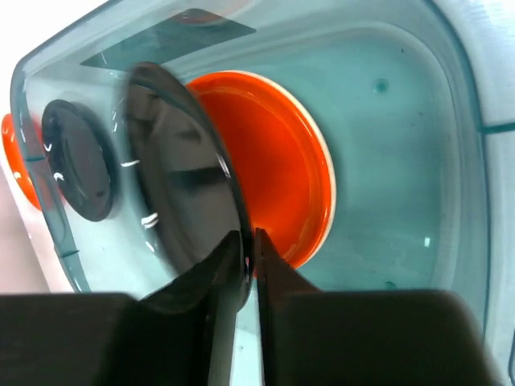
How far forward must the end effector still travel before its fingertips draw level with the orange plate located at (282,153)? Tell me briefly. 69 mm ahead.
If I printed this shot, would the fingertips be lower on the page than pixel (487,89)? Yes.
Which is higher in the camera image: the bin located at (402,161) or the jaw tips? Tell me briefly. In the camera image, the bin located at (402,161) appears higher than the jaw tips.
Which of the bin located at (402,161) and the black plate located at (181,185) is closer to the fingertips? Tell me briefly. The closer one is the black plate.
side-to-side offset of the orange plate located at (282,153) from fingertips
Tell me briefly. It's 20 mm right.
